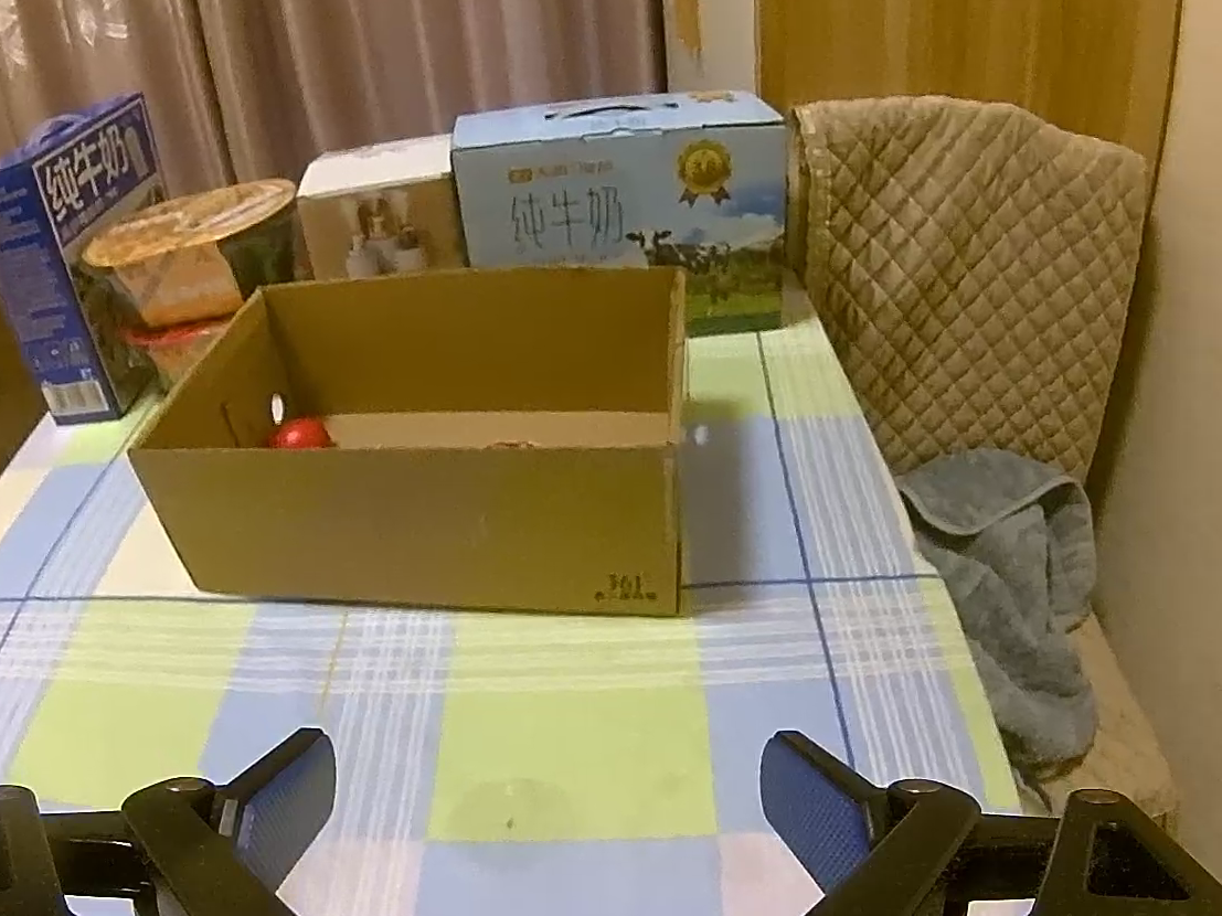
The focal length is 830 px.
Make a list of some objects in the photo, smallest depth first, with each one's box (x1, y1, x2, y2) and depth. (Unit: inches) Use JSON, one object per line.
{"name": "red ball", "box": [269, 417, 334, 449], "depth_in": 24.0}
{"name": "round plastic food container", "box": [84, 180, 295, 330], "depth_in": 24.1}
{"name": "light blue milk carton", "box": [451, 92, 787, 334], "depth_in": 24.6}
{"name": "brown cardboard box", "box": [297, 135, 466, 279], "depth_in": 24.9}
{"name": "brown cardboard box", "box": [130, 268, 684, 615], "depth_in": 25.3}
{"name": "round plastic food container", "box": [123, 318, 231, 392], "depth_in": 26.9}
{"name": "beige quilted chair", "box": [790, 97, 1178, 824], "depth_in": 29.4}
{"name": "gray towel", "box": [896, 449, 1096, 768], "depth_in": 31.6}

